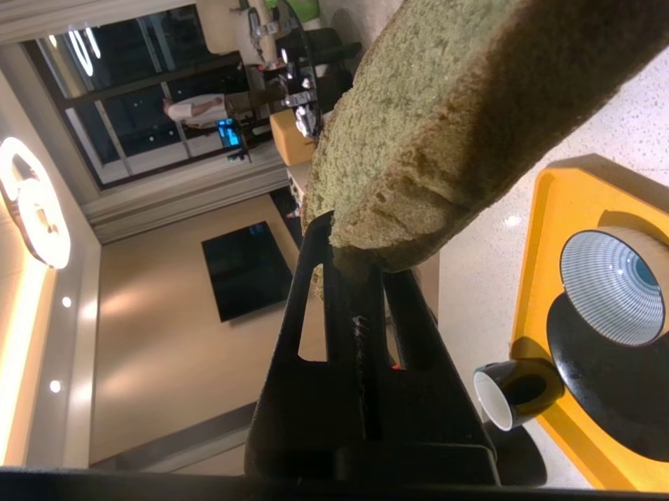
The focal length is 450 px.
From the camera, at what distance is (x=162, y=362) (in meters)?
3.606

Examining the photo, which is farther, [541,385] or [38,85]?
[38,85]

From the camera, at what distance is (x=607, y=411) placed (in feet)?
1.882

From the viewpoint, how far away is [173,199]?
193.18 inches

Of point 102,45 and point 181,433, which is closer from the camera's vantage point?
point 181,433

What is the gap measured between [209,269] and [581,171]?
4091 millimetres

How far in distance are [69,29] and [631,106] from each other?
4.492m

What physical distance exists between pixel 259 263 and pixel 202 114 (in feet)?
5.371

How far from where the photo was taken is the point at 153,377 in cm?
350.0

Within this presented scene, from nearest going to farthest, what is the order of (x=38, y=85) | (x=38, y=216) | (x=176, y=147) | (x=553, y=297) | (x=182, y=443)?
(x=553, y=297) < (x=38, y=216) < (x=182, y=443) < (x=38, y=85) < (x=176, y=147)

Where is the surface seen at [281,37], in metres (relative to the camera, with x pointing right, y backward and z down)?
(-0.377, -3.109, -1.484)

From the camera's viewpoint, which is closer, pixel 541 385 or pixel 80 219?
pixel 541 385

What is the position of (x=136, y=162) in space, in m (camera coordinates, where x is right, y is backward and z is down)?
(-2.208, -4.878, -0.981)

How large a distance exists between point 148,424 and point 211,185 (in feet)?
8.708

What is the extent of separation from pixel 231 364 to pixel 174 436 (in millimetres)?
659

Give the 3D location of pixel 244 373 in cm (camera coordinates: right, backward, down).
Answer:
(-68.9, -338.7, 93.4)

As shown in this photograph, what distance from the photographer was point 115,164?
482.7cm

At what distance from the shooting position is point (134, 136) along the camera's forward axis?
472.7 cm

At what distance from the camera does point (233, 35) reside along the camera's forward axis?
386.4 centimetres

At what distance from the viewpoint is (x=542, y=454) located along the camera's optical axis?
0.780 metres

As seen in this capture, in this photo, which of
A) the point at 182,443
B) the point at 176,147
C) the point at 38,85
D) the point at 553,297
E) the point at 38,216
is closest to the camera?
the point at 553,297

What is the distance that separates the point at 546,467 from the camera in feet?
2.558

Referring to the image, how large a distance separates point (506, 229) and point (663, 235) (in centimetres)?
25.7
